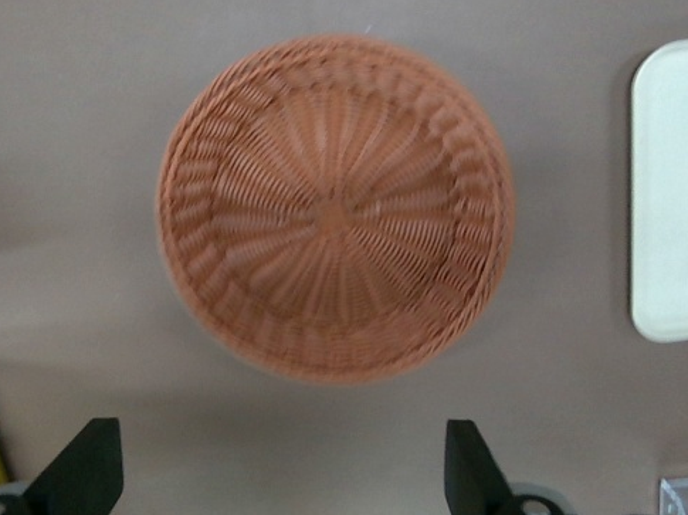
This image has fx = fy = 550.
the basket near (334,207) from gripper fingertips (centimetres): 33.9
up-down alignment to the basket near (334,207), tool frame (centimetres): up: 3.6
